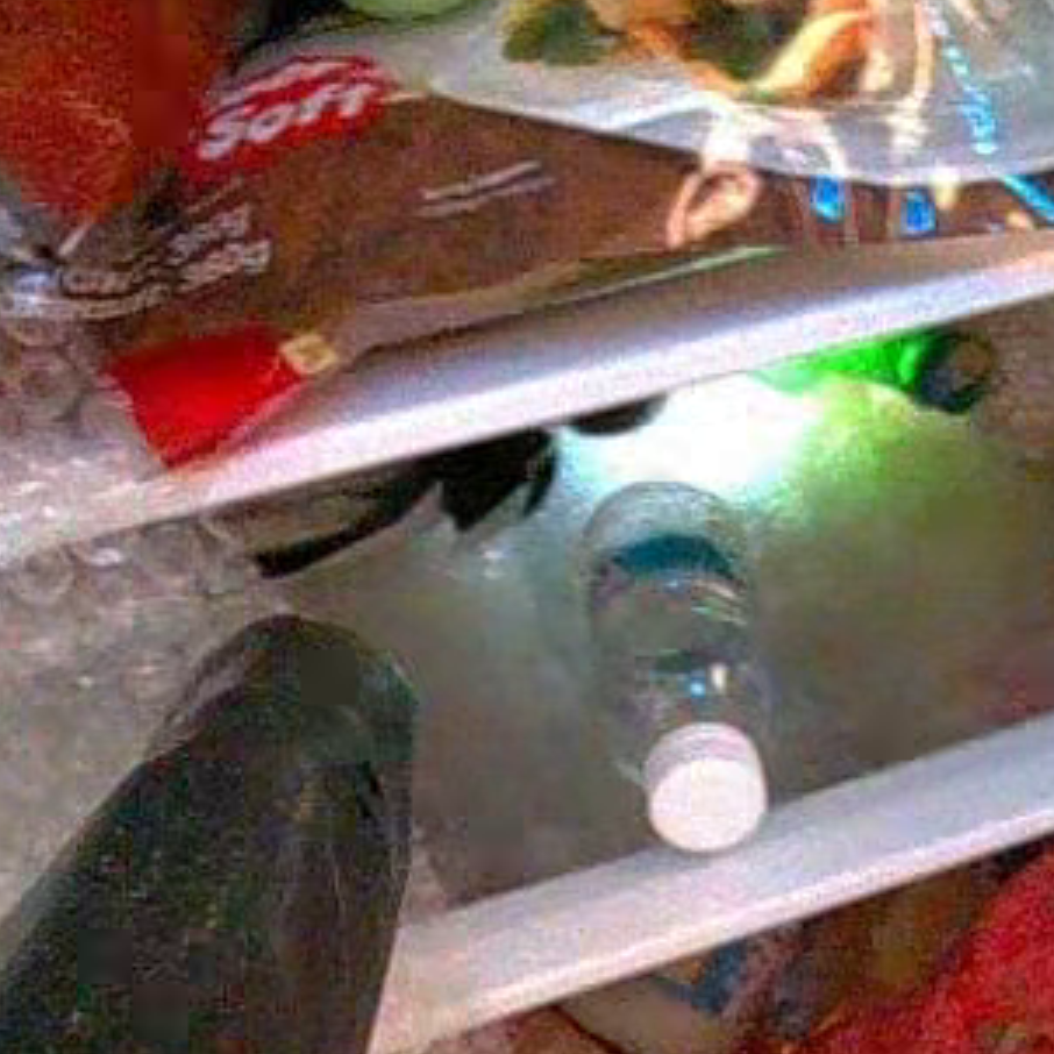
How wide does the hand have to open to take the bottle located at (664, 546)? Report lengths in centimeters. 4.8 cm
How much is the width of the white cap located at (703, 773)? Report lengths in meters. 0.031 m
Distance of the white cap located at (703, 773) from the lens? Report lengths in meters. 0.365 m
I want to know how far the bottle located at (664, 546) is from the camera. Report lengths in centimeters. 43.8 cm
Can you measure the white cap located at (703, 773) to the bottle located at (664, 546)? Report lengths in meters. 0.098 m
